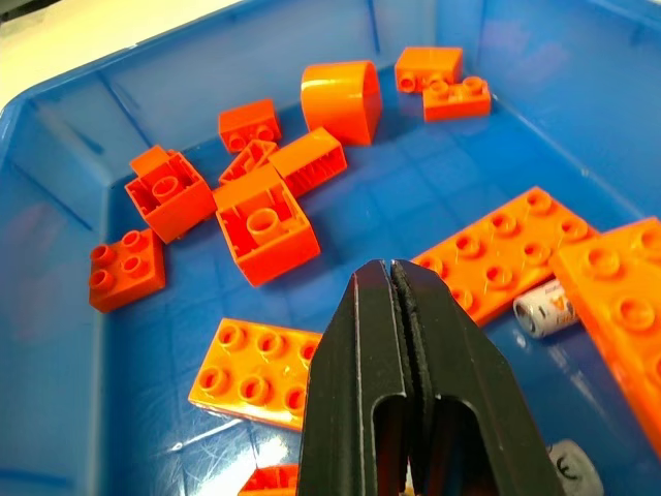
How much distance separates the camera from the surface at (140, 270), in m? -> 0.174 metres, roughly.
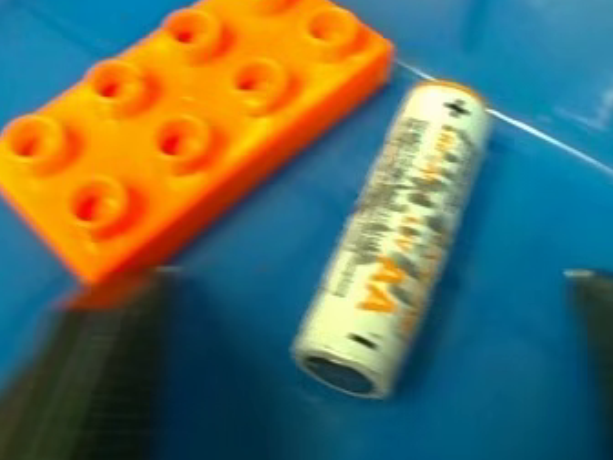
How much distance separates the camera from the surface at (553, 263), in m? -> 0.108 metres, roughly.
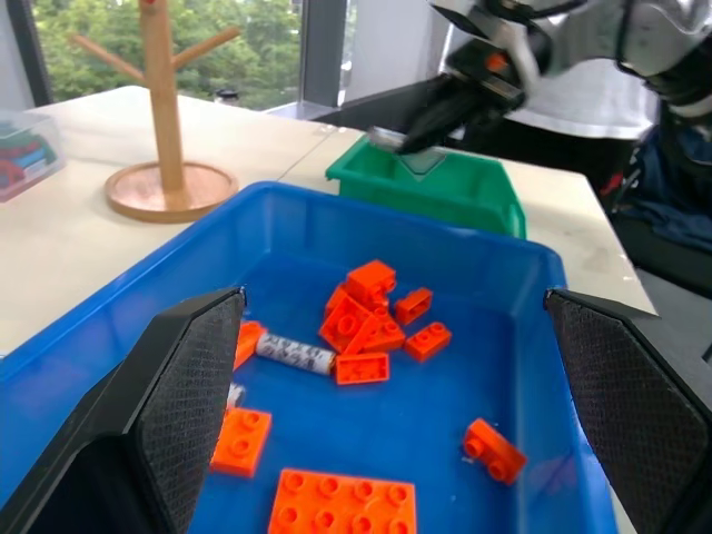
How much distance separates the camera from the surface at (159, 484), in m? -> 0.061 metres, roughly.
